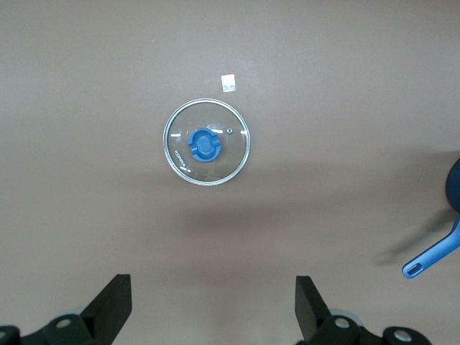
Distance from the jaw tips to the blue knob at (203, 140) along the approach axis? -> 0.348 m
how far to strafe and how far to raise or lower to aim at the blue knob at (203, 140) -> left 0.042 m / up 0.095 m
